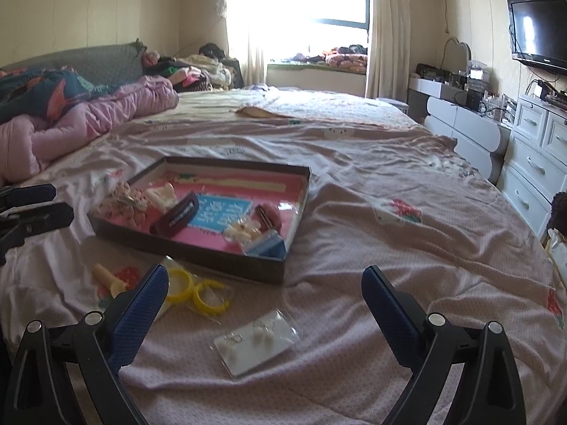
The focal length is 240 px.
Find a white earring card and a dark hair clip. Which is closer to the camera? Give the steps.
White earring card: pixel (257, 336), depth ≈ 18.0 cm
Dark hair clip: pixel (175, 218), depth ≈ 31.9 cm
Comparison: 18.0 < 31.9
Closer: white earring card
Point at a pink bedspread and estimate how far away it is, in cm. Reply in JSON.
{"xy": [385, 257], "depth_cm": 26.3}
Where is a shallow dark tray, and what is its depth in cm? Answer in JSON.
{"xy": [187, 247], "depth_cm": 25.0}
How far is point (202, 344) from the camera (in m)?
0.180
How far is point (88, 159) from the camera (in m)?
0.585
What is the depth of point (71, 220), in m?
0.133
